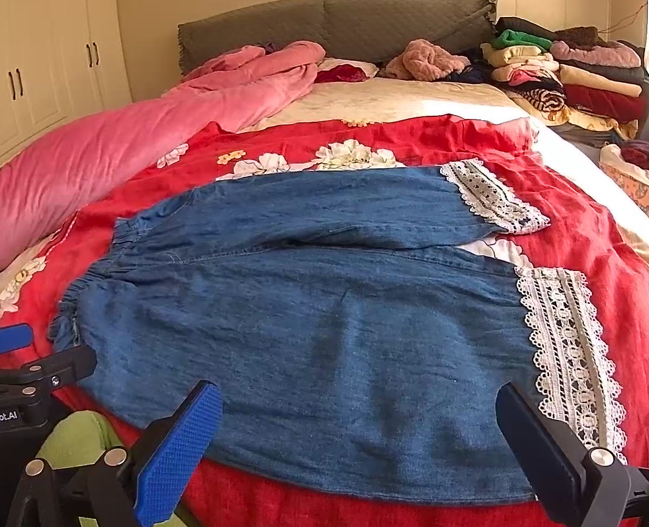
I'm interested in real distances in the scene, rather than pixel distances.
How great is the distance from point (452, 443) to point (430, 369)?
2.13 inches

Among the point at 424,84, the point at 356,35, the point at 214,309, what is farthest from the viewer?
the point at 356,35

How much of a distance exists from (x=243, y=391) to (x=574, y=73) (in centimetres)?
191.1

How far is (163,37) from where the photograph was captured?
6.789 feet

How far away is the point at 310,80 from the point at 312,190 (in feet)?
4.021

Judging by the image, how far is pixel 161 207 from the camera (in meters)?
0.430

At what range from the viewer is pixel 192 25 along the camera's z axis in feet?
6.156

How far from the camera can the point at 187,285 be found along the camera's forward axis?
0.969 feet

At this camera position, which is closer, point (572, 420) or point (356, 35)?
point (572, 420)

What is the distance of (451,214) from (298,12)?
7.046 feet

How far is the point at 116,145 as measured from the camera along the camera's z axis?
0.603 metres

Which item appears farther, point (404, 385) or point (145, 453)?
point (404, 385)

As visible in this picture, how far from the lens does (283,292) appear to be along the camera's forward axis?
27.6 centimetres

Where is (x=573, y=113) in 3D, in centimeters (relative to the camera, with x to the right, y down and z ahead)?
(119.1, -78.2, 120.2)

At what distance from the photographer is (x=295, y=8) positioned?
68.75 inches

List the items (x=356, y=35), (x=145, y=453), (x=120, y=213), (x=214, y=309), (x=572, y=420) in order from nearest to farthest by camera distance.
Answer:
(x=145, y=453) < (x=572, y=420) < (x=214, y=309) < (x=120, y=213) < (x=356, y=35)

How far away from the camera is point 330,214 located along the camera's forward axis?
0.362 meters

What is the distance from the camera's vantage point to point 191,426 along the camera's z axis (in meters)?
0.084

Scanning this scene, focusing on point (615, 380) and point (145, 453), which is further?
point (615, 380)

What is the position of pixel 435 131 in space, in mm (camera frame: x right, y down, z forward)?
(192, -240, 549)

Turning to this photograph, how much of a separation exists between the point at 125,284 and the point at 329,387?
0.246m

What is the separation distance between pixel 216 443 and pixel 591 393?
251 mm

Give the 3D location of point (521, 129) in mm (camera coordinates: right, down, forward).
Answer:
(349, -255, 503)
